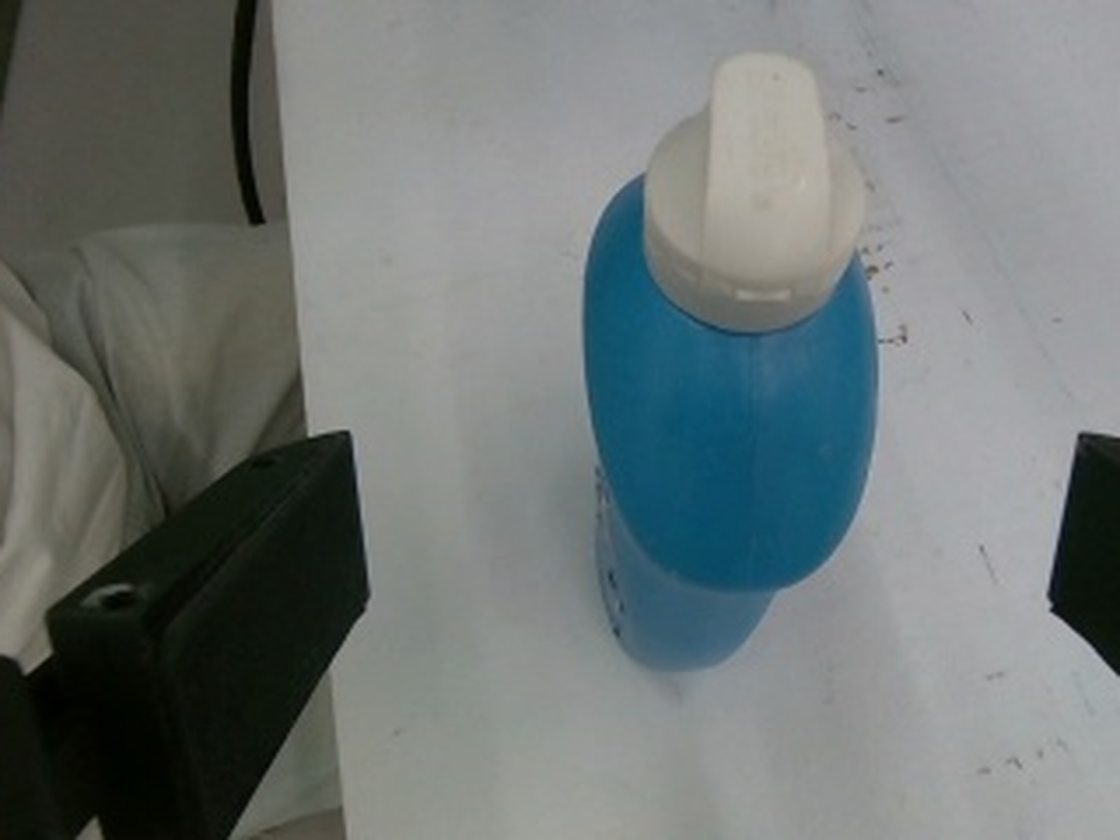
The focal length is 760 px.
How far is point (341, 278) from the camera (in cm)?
32.9
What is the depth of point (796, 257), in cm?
10.5
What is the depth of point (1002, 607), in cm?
27.6
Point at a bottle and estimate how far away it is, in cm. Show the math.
Pixel: (733, 355)
Opposite edges: (585, 368), (875, 351)
Apparent span = √((875 - 585)² + (368 - 351)²) = 290 px
True span ≈ 4.9 cm
Distance from the camera = focal length · true span / apparent span = 760 · 4.9 / 290 = 12.8 cm
